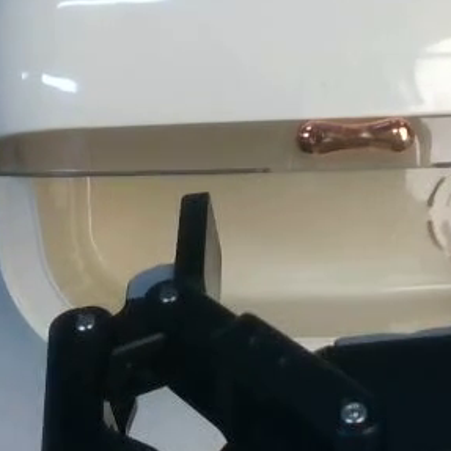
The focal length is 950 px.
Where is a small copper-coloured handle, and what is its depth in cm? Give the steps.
Location: (321, 137)
Edge pixels: (297, 137), (413, 134)
Apparent size = sqrt((413 - 297)^2 + (137 - 134)^2) = 116 px
Actual size: about 4.3 cm
Depth = focal length * actual size / apparent size = 950 * 4.3 / 116 = 35.2 cm
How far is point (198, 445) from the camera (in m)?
0.66
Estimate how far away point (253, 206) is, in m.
0.63
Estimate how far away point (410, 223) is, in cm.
62.3
